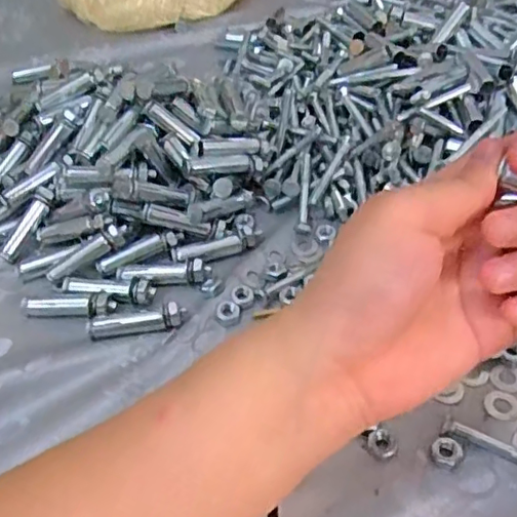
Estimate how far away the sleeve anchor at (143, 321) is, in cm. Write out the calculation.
Opposite edges: (88, 334), (187, 312)
True size ≈ 5.5 cm
Apparent size = √((187 − 88)² + (334 − 312)²) = 101 px
Focal length ≈ 610 px
Depth = focal length × true size ÷ apparent size = 610 × 5.5 ÷ 101 = 33.2 cm
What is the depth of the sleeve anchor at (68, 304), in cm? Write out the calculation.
Opposite edges: (21, 308), (116, 304)
True size ≈ 5.4 cm
Apparent size = √((116 − 21)² + (308 − 304)²) = 95 px
Depth = focal length × true size ÷ apparent size = 610 × 5.4 ÷ 95 = 34.7 cm
